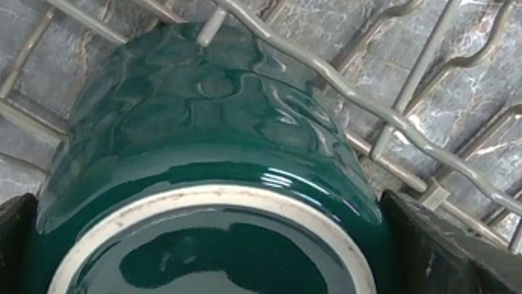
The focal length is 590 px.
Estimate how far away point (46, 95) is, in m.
0.203
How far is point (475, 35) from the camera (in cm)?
19.4
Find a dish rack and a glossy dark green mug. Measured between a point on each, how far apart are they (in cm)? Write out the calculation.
Dish rack: pixel (498, 61), depth ≈ 19.7 cm
Glossy dark green mug: pixel (210, 270), depth ≈ 12.0 cm
Difference in the image plane ≈ 10.9 cm
Depth difference = 19.7 - 12.0 = 7.7 cm
Distance = √(difference in the image plane² + depth difference²) = √(10.9² + 7.7²) = 13.3 cm
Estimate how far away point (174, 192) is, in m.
0.109
